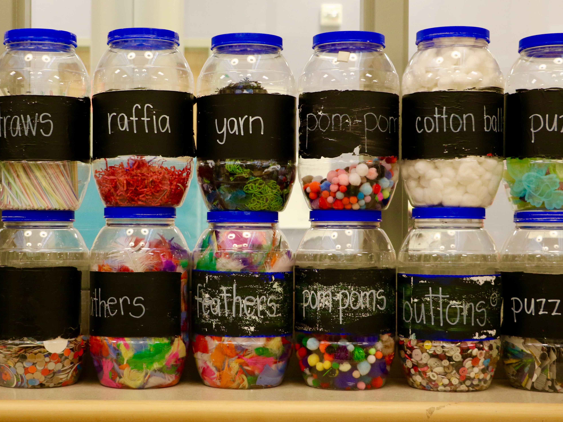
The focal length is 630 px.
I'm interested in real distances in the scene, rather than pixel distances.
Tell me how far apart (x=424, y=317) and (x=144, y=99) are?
2.13 ft

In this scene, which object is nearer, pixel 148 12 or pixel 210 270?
pixel 210 270

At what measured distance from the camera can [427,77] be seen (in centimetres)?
120

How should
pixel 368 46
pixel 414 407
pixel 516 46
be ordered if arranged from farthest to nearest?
pixel 516 46 > pixel 368 46 > pixel 414 407

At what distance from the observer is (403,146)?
124cm

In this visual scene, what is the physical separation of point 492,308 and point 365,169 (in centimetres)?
35

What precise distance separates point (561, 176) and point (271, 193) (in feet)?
1.75

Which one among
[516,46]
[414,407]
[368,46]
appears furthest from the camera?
[516,46]

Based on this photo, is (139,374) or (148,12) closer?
(139,374)

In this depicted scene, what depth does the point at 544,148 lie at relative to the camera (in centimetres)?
119

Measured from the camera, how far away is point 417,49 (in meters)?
1.28

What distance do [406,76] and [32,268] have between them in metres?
0.81

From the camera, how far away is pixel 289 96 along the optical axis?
1196 mm

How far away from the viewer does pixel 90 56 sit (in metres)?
1.42

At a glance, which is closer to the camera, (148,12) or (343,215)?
(343,215)

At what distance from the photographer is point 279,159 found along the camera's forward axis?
1.16 meters

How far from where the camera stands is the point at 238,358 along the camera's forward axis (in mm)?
1155

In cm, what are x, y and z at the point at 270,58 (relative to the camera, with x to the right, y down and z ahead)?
(-2, -30, 123)

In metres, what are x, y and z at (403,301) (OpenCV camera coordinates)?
(0.23, 0.17, 1.20)

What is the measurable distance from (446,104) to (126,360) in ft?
2.47

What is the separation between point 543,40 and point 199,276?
79cm

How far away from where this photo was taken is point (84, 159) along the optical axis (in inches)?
47.9

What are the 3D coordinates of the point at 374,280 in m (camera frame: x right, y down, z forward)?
(0.17, 0.13, 1.17)
